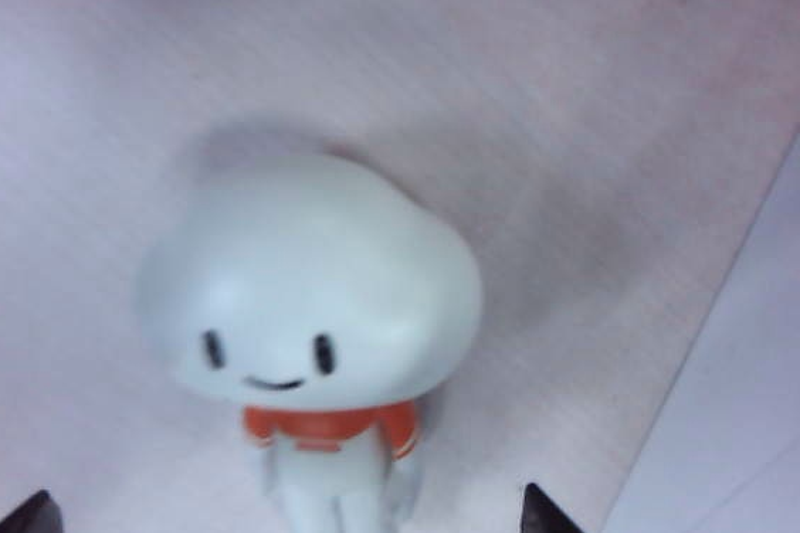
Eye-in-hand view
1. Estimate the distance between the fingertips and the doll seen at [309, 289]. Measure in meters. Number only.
0.031
